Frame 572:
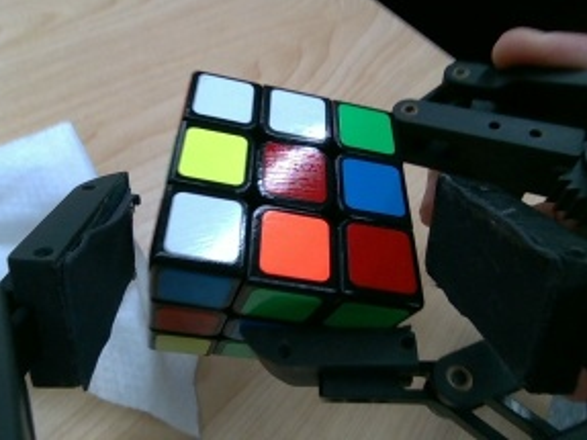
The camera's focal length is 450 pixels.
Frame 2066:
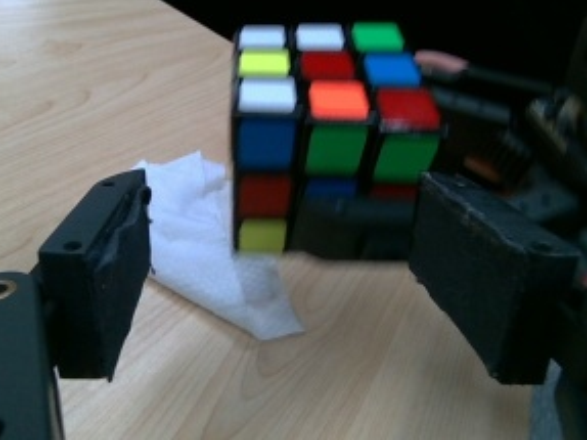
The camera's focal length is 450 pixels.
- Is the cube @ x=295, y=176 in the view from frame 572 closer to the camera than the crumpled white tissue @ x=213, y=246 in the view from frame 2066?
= yes
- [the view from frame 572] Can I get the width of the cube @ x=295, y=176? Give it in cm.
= 5.4
